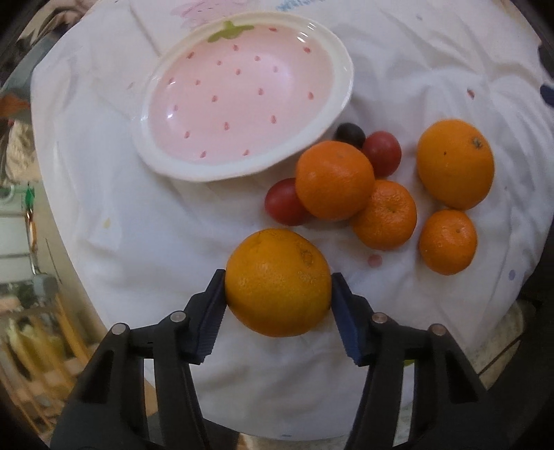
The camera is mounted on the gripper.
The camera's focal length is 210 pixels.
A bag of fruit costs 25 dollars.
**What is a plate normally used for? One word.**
Serving

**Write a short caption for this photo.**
A gripper reaches for a round orange fruit near a plate and other fruit on a cloth.

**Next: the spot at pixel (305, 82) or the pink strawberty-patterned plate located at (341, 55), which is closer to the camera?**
The pink strawberty-patterned plate located at (341, 55).

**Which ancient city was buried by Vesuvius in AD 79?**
Pompeii

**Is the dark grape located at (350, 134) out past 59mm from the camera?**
Yes.

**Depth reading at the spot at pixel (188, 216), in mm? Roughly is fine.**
155mm.

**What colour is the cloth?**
The cloth is white.

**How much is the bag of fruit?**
25 dollars

